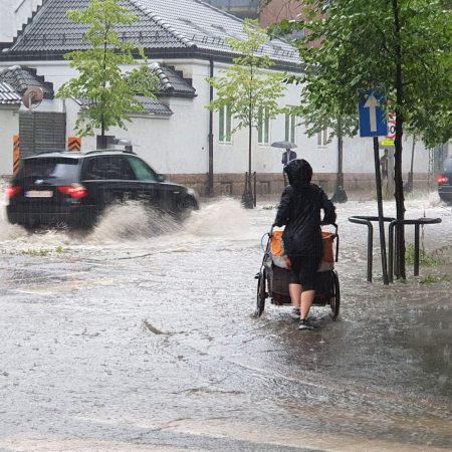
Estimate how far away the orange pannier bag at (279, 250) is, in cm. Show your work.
Edge pixels: (274, 227), (282, 267)
Actual span ≈ 38.2 cm
Span in pixels = √((282 - 274)² + (267 - 227)²) = 41 px
Focal length ≈ 1280 px
Distance = focal length · actual span / span in pixels = 1280 · 38.2 / 41 = 1192.6 cm
